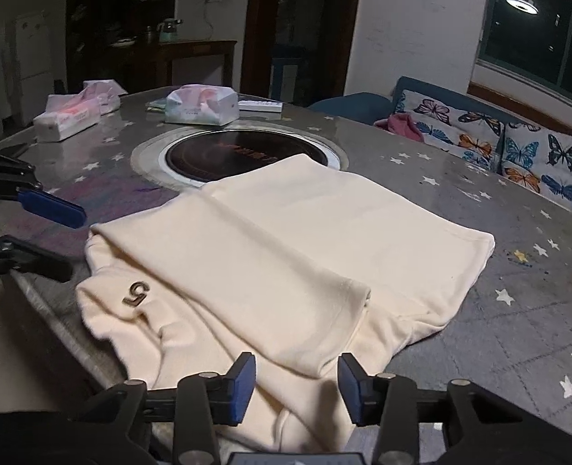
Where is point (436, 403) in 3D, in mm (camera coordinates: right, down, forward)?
(39, 43, 73)

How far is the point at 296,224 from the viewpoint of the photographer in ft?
1.034

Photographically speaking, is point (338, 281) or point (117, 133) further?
point (117, 133)

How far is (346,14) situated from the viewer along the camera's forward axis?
184.4cm

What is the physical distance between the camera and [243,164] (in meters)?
0.453

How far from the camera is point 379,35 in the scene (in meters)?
1.815

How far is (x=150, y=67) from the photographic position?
1.975 meters

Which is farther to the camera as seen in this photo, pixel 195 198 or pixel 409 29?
pixel 409 29

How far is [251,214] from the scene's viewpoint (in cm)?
32.4

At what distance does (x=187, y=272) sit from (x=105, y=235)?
88 millimetres

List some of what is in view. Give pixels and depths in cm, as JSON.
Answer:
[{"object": "garment", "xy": [296, 254], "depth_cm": 25.4}, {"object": "cooktop", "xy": [241, 156], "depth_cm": 47.6}, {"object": "dark wooden sideboard", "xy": [172, 57], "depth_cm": 194.1}]

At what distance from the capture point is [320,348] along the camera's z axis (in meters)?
0.186

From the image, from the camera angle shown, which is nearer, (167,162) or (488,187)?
(167,162)

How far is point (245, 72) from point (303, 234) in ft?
8.102

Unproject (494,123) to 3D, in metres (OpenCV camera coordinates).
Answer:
(1.112, -0.633, 1.526)

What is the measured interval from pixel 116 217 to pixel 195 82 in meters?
2.633

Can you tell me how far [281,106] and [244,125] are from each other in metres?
0.127

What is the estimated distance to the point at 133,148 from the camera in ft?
1.576
